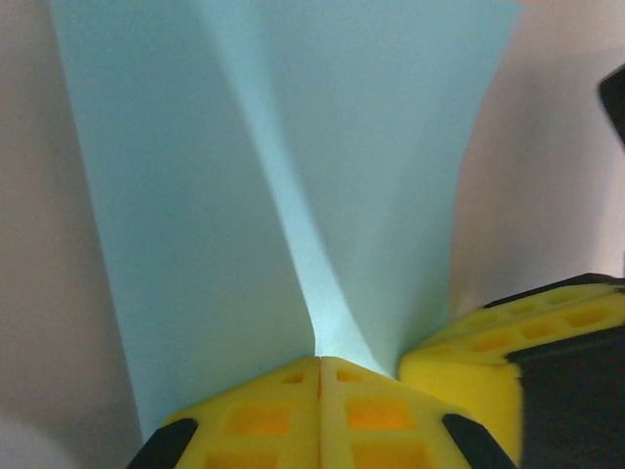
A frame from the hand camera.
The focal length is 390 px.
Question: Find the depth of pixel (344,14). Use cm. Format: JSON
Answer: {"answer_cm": 8.1}

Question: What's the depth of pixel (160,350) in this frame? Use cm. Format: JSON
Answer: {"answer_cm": 7.3}

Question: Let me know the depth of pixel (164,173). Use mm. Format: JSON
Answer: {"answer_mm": 66}

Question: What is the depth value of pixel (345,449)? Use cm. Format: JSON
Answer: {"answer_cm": 5.5}

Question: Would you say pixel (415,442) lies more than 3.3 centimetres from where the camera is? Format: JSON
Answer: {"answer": true}

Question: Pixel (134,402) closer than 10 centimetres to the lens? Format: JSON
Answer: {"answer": true}

